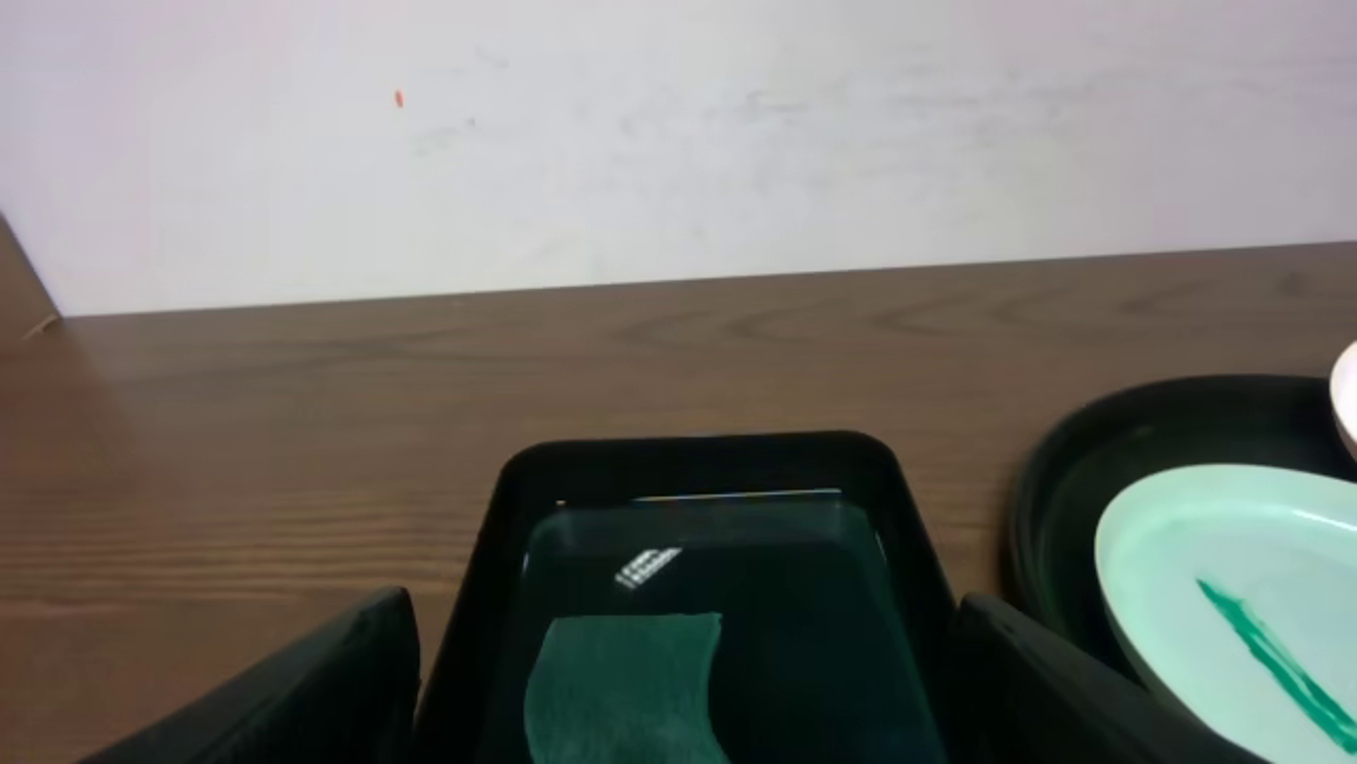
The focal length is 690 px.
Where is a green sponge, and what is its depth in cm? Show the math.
Location: (615, 707)
Endpoints: (526, 692), (706, 688)
Span in the image = sqrt((706 - 526)^2 + (692 - 688)^2) = 180 px
True span ≈ 7.0 cm
Depth = focal length * true span / span in the image = 690 * 7.0 / 180 = 26.8 cm
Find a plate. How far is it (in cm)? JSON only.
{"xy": [1226, 537], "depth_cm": 31.1}
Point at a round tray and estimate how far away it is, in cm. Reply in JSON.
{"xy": [1199, 421], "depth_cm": 38.6}
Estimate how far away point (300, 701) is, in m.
0.065
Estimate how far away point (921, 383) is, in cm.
45.1
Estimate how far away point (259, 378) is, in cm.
50.2
